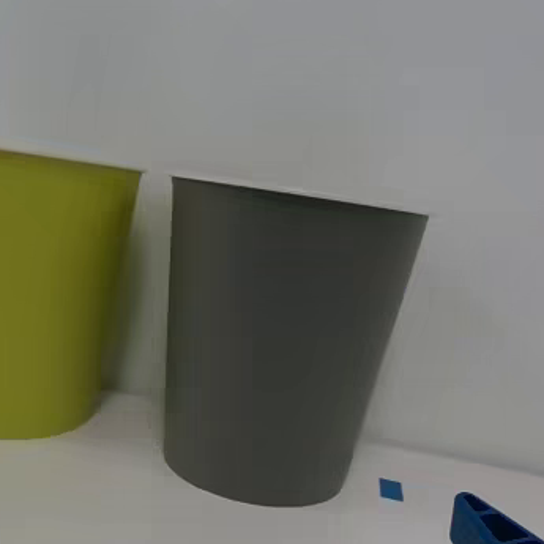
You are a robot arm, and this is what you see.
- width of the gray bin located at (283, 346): 0.164 m
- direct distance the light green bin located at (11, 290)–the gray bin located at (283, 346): 0.208 m
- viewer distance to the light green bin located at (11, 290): 0.464 m
